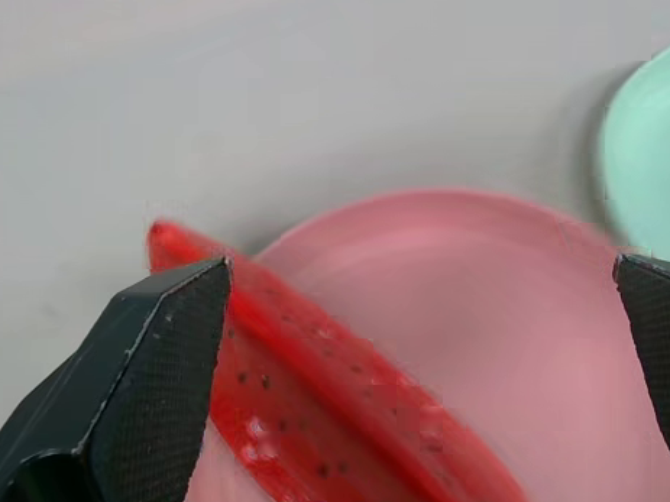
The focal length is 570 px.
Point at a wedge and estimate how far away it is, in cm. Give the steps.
Pixel: (343, 411)
Edge pixels: (266, 492), (390, 362)
Size in pixels = √((390 - 266)² + (492 - 362)²) = 180 px
Physical size ≈ 6.2 cm
Depth = focal length · physical size / size in pixels = 570 · 6.2 / 180 = 19.6 cm
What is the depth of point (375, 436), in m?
0.173
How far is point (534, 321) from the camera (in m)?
0.230
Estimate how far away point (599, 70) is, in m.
0.311
